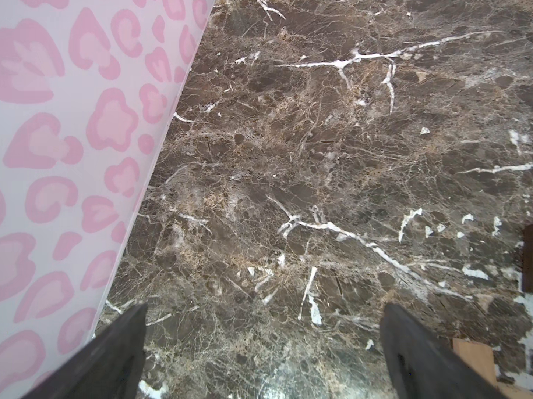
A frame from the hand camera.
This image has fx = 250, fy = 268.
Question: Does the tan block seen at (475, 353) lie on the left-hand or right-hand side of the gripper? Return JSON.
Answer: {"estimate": "right"}

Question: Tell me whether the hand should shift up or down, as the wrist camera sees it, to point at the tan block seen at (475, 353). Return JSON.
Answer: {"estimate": "down"}

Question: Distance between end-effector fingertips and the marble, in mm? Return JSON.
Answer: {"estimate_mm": 319}

